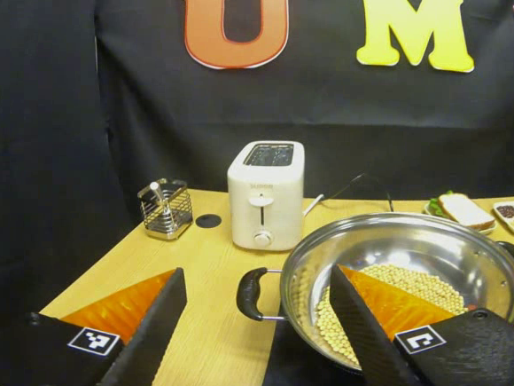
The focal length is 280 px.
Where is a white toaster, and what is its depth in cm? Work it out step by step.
Position in the image: (267, 169)
Endpoints: (229, 194), (303, 196)
Apparent size = sqrt((303 - 229)^2 + (196 - 194)^2) = 74 px
Real size ≈ 11.4 cm
Distance from the camera = focal length * real size / apparent size = 280 * 11.4 / 74 = 43.1 cm
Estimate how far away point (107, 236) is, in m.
0.73
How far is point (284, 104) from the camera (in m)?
0.70
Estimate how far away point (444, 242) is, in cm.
30.6
